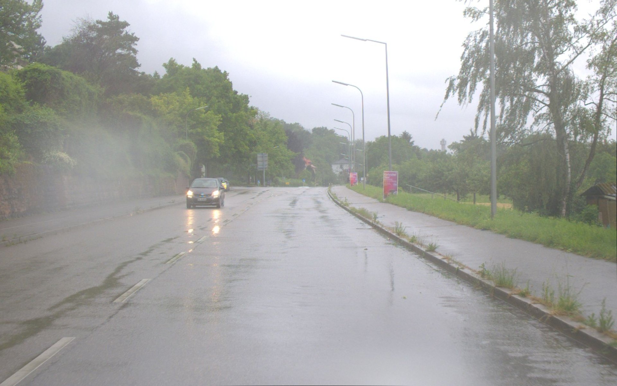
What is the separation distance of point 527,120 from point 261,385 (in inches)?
1737

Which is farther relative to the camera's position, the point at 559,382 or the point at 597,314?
the point at 597,314

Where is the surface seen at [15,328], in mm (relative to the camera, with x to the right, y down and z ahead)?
(-2873, 1368, 10883)

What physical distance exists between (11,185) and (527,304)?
2700cm

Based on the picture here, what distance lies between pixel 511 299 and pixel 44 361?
20.6 ft

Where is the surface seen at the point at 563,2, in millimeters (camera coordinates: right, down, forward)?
(11957, -8639, 51219)

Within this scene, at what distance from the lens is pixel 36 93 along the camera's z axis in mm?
50725

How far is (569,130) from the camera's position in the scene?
49.5 meters

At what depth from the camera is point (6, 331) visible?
10882mm

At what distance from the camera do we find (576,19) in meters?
53.3

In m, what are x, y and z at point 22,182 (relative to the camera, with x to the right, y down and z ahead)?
(-9.91, -0.22, 38.36)

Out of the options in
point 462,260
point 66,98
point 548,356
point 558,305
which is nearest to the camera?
point 548,356

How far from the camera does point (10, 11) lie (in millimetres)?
58234

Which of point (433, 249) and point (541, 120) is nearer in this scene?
point (433, 249)

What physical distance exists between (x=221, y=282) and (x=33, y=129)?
33606 millimetres

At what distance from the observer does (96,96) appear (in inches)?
2290

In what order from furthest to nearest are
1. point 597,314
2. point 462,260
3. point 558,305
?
point 462,260 → point 558,305 → point 597,314

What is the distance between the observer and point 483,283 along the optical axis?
15210 millimetres

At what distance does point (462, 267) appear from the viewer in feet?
56.9

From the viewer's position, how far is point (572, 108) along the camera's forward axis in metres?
48.2

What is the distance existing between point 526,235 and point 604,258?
603 centimetres

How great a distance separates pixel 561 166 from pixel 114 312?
38107mm
